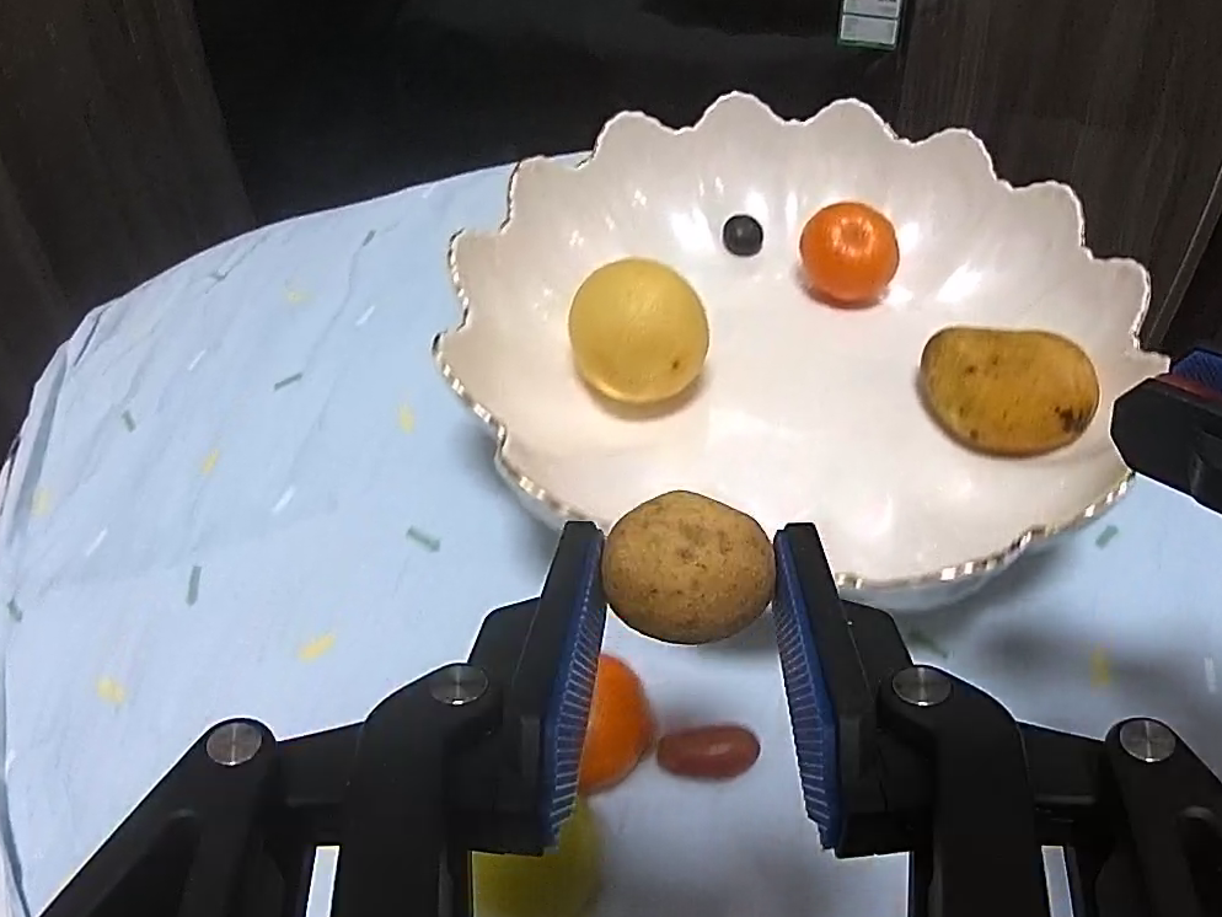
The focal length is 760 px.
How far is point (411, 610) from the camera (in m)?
0.246
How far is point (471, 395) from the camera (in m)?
0.241
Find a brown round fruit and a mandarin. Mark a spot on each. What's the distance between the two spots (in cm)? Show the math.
Brown round fruit: pixel (689, 566), depth: about 10.8 cm
Mandarin: pixel (848, 252), depth: about 33.8 cm
Difference across the image: about 10.6 cm
Depth difference = 33.8 - 10.8 = 23.0 cm
Distance = sqrt(difference across the image^2 + depth difference^2) = sqrt(10.6^2 + 23.0^2) = 25.3 cm
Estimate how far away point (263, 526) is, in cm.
26.4
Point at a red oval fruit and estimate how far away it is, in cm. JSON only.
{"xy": [707, 750], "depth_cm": 20.3}
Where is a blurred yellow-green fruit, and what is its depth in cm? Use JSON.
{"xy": [539, 877], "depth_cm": 15.3}
